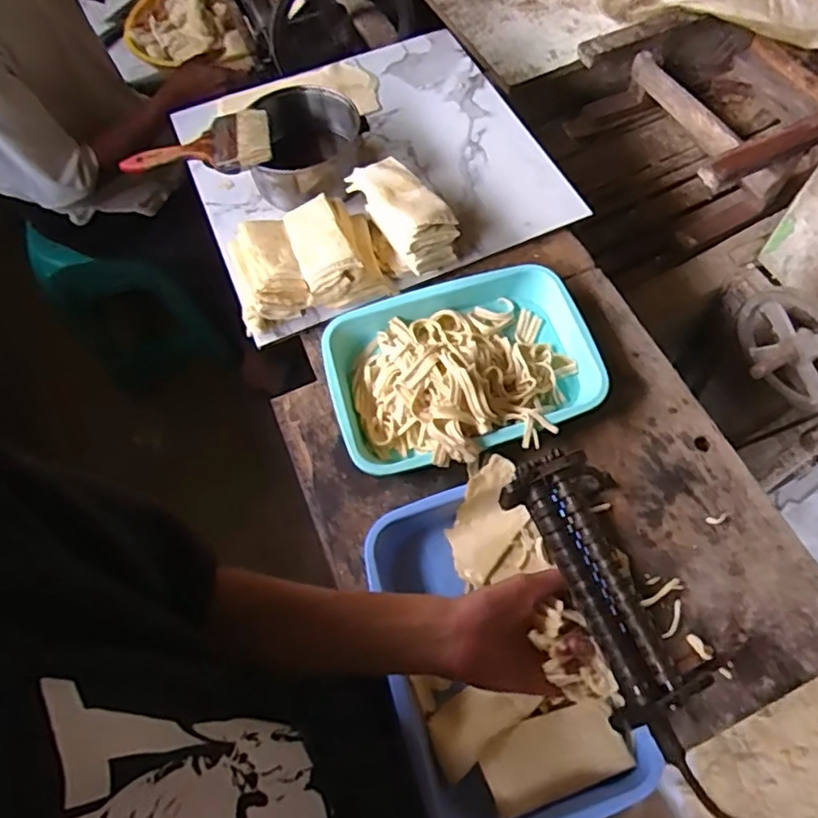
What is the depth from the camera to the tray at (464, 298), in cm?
74.5
